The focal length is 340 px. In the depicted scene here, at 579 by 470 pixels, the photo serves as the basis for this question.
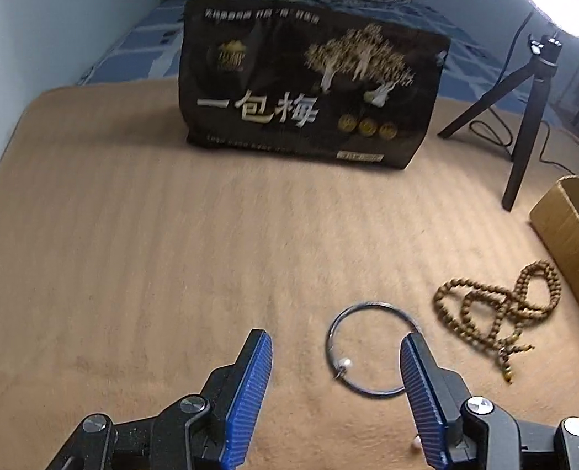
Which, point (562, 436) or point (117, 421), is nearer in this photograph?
point (562, 436)

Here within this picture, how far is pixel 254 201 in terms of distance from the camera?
0.937 ft

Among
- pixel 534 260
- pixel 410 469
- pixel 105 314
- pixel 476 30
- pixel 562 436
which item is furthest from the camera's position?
pixel 476 30

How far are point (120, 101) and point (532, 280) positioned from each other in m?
0.50

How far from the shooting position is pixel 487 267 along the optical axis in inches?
10.45

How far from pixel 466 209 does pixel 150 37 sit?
0.66m

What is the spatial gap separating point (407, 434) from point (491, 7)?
1.82m

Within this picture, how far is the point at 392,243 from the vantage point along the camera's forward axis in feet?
0.89

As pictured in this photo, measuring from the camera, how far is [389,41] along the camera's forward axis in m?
0.24

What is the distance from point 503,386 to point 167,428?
9.21 inches

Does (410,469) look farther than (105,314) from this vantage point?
No

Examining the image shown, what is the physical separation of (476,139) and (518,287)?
246mm

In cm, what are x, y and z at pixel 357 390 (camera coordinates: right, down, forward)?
(4.1, 9.8, 19.4)

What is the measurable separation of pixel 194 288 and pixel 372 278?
131 mm

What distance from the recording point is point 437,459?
5.8 cm

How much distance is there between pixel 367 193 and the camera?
307mm

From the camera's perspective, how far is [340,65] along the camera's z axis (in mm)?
265

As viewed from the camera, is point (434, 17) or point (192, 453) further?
point (434, 17)

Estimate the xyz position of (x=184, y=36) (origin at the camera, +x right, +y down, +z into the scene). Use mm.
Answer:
(-96, -171, 249)

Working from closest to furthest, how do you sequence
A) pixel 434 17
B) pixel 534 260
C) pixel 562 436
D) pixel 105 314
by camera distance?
pixel 562 436
pixel 105 314
pixel 534 260
pixel 434 17

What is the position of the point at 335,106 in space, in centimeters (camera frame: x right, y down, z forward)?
(4.0, -11.7, 29.2)

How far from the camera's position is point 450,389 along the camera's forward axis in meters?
0.07

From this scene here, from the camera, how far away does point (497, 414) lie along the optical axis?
0.06 metres
